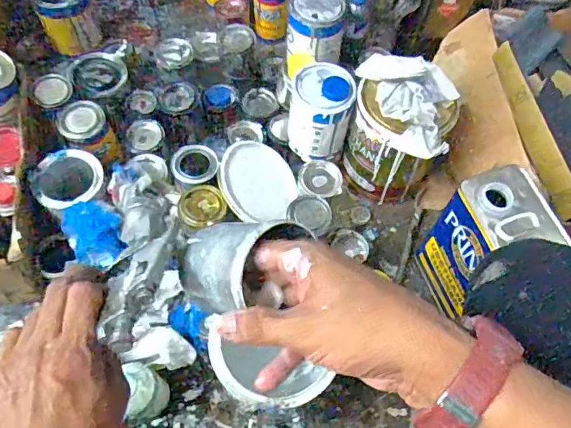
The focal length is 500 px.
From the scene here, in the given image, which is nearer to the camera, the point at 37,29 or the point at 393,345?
the point at 393,345

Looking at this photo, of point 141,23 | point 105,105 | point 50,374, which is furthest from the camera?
point 141,23

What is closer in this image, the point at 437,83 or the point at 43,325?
the point at 43,325

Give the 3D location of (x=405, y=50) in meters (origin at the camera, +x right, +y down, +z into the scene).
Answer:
(0.238, -0.326, 0.985)

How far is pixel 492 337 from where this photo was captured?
11.08 inches

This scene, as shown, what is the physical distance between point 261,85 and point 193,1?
1.038ft

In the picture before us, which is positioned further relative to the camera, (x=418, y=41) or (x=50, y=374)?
(x=418, y=41)

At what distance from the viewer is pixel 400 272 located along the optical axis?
869 mm

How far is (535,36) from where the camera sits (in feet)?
3.150

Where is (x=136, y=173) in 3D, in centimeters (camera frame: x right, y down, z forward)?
(-23.2, -6.3, 79.6)

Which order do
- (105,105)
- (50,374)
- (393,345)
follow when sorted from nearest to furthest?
(393,345) → (50,374) → (105,105)

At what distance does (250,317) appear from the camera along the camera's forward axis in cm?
32.1

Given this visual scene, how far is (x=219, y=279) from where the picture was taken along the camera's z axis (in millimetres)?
352

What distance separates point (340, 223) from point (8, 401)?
65.6 cm

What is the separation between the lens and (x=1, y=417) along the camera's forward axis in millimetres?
345

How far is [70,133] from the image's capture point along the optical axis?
836 mm

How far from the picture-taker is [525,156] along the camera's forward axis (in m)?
0.779

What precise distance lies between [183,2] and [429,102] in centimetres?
64.6

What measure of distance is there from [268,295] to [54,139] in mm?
613

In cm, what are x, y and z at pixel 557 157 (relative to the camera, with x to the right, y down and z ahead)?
(40.2, -8.4, 72.0)

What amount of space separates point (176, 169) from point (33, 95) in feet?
0.893

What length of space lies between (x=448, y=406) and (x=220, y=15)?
3.116 feet

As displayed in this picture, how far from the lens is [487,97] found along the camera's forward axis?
2.777ft
